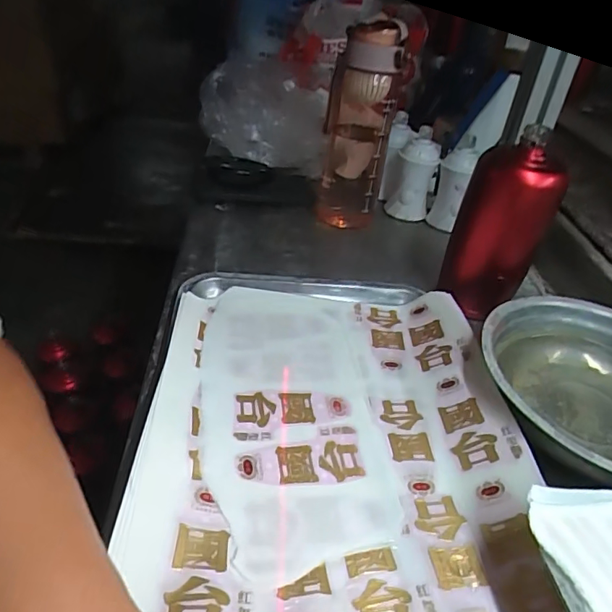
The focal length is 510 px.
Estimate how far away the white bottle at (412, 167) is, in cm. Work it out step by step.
Edges: (429, 126), (402, 220)
True size ≈ 13.7 cm
Apparent size = √((429 − 402)² + (220 − 126)²) = 98 px
Distance from the camera = focal length × true size ÷ apparent size = 510 × 13.7 ÷ 98 = 71.3 cm
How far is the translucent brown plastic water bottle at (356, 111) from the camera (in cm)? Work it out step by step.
Edges: (381, 18), (335, 227)
True size ≈ 26.8 cm
Apparent size = √((381 − 335)² + (227 − 18)²) = 214 px
Distance from the camera = focal length × true size ÷ apparent size = 510 × 26.8 ÷ 214 = 63.9 cm
